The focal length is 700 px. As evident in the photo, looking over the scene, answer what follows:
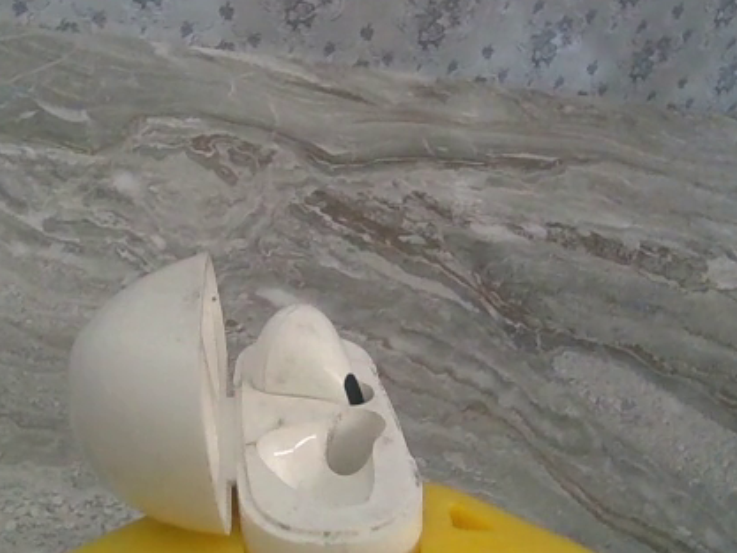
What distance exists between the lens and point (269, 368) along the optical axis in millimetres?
89

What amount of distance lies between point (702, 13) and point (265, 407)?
707mm

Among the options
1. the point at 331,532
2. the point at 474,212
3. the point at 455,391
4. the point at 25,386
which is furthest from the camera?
the point at 474,212

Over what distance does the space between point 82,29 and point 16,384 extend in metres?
0.33

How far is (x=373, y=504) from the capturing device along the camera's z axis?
0.07 m

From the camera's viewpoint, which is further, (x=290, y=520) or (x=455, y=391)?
(x=455, y=391)

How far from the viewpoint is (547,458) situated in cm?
30.9

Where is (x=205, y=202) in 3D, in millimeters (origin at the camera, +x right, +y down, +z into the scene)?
(-87, -40, 365)

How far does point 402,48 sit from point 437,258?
0.26 metres

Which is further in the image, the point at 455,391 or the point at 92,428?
the point at 455,391

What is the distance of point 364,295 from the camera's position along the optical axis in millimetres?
350

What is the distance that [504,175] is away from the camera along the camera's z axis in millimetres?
487

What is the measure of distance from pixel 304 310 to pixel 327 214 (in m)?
0.30

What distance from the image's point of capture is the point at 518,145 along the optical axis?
0.53 m

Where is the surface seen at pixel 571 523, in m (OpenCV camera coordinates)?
(0.082, 0.100, 0.288)

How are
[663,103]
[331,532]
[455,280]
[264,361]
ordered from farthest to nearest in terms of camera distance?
[663,103] > [455,280] > [264,361] > [331,532]

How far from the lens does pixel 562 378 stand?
1.149ft

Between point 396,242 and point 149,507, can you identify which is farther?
point 396,242

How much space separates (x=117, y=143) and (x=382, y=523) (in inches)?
13.90

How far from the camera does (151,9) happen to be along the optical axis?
49.1cm

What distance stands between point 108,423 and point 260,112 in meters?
0.40

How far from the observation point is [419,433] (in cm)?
29.6

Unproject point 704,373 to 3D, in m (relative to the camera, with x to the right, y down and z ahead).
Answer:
(0.182, 0.053, 0.391)
